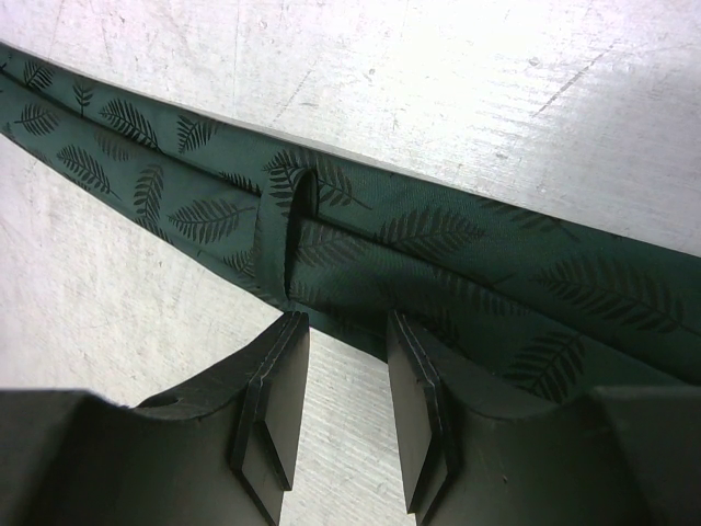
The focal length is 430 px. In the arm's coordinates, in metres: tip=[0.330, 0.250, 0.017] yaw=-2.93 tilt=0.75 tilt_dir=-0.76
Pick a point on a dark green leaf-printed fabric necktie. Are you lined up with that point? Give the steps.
Dark green leaf-printed fabric necktie: at (563, 307)
Where the gripper would land if lowered straight down: (345, 311)
Offset right in the picture: about 0.068 m
Offset up in the picture: about 0.013 m
Picture right, in the arm's axes = (cos(yaw), sin(yaw)) = (cos(-2.93), sin(-2.93)) = (-0.978, -0.210)
Picture up, in the arm's axes = (-sin(yaw), cos(yaw)) = (0.210, -0.978)
Move = offset right * picture right + offset up * picture up = 0.068 * (-0.978, -0.210) + 0.013 * (0.210, -0.978) = (-0.064, -0.027) m
New position = tip + move = (0.330, 0.250) + (-0.064, -0.027) = (0.266, 0.223) m
Distance to move = sqrt((-0.064)^2 + (-0.027)^2) = 0.069 m
Lined up (within 0.02 m)? 0.069 >= 0.02, so no
